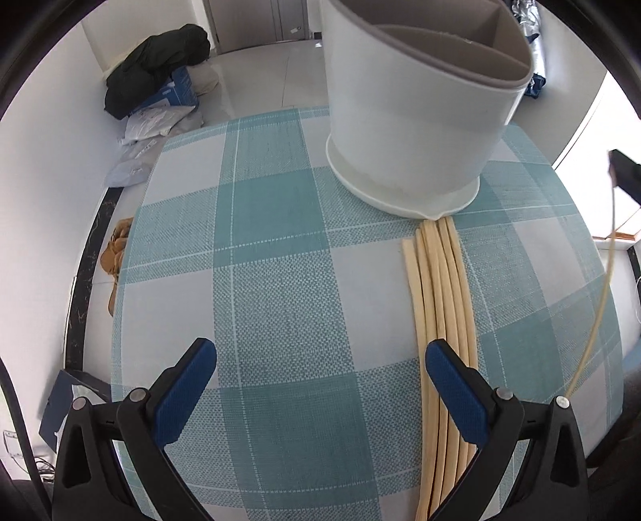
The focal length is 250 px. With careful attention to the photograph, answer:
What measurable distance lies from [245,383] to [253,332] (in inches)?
1.10

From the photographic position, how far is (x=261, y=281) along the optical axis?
137mm

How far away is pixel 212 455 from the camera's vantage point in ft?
0.319

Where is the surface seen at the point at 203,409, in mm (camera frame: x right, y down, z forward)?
(-63, 74, 108)

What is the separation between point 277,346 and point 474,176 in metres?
0.148

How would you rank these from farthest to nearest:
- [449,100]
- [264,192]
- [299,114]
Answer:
[299,114] → [264,192] → [449,100]

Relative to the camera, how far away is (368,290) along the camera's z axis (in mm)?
134

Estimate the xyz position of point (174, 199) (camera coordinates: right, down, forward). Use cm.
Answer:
(-11.5, -5.9, 16.6)

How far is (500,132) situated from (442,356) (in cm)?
11.4

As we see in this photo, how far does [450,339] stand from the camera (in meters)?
0.117

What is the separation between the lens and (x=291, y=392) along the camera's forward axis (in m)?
0.113

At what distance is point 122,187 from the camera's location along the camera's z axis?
76.5 centimetres

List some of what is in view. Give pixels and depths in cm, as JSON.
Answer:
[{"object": "checked teal tablecloth", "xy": [281, 289], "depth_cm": 13.5}]

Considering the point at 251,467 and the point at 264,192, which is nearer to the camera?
the point at 251,467

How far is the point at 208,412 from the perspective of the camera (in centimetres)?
10.8

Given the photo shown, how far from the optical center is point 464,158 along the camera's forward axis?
99 millimetres

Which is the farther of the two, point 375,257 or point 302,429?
point 375,257

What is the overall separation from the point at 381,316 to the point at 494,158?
201 mm
